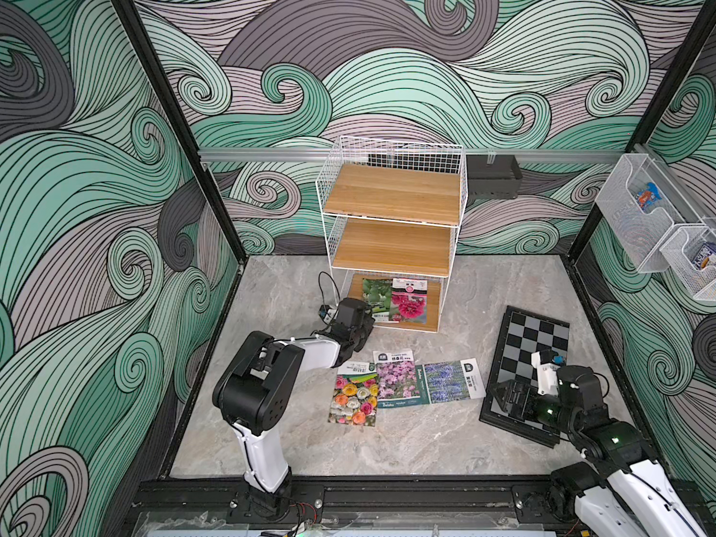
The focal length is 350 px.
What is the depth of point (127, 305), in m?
0.744
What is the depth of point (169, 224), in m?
0.890
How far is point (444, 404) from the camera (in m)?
0.893
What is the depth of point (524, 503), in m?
0.736
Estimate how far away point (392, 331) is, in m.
1.042
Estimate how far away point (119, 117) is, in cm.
72.8
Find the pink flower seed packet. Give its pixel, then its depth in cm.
(401, 382), 92.8 cm
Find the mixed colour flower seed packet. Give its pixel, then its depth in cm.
(354, 402), 89.6 cm
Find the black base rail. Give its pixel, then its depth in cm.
(493, 499), 76.9 cm
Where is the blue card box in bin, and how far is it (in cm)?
(709, 254), 68.2 cm
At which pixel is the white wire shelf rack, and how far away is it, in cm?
(393, 210), 75.0 cm
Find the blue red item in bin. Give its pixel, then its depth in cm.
(646, 198), 85.0 cm
